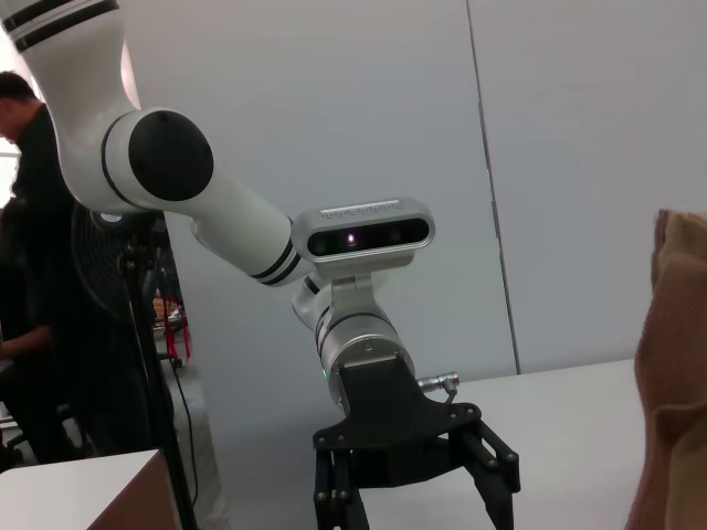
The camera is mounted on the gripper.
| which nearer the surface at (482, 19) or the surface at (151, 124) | the surface at (151, 124) |
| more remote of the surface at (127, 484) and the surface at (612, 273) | the surface at (612, 273) |
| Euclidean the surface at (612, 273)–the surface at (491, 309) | 14.6 centimetres |
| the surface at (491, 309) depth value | 79.3 centimetres |
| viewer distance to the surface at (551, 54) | 75.3 centimetres |
